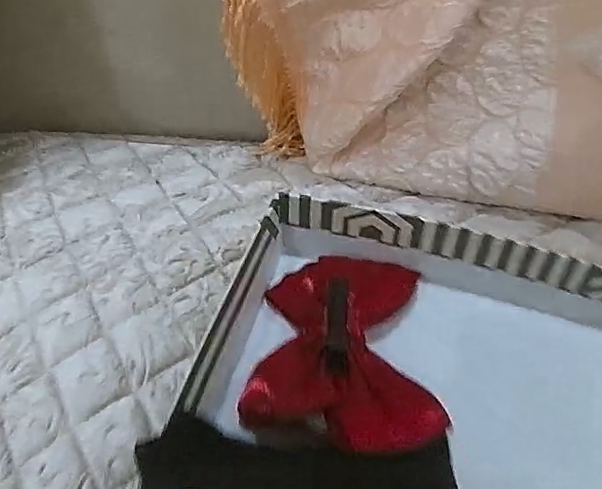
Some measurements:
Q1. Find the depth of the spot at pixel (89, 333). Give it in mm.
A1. 245 mm.

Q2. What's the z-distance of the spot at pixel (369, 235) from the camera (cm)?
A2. 25.2 cm.

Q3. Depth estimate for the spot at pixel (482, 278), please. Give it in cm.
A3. 24.8 cm.

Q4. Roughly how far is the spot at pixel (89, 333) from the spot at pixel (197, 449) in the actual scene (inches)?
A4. 4.6 in.

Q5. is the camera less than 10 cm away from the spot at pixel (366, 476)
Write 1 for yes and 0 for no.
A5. 0

